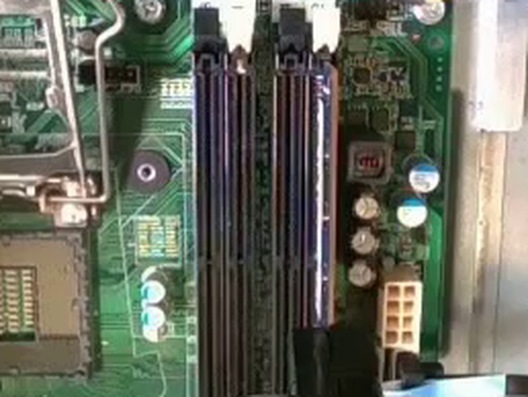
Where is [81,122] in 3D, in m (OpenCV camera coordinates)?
(-0.047, -0.020, 0.208)

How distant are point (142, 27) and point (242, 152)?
4.1cm

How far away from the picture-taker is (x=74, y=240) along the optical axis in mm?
218

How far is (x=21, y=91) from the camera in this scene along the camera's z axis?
0.209 metres

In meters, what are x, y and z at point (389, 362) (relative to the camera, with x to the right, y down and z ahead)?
(0.034, 0.043, 0.222)

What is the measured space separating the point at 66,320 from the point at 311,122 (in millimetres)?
86

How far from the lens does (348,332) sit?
0.501ft

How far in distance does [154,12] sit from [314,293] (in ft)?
0.277

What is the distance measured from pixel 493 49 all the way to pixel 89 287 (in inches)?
4.99

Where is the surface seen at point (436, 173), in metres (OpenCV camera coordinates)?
(0.045, -0.007, 0.209)

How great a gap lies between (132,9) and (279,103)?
0.147 feet

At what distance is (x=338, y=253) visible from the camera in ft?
0.708

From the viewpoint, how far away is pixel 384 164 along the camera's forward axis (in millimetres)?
210

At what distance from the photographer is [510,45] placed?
213mm

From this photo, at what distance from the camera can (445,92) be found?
0.695 ft

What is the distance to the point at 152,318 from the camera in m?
0.219

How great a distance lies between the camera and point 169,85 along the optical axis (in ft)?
0.688
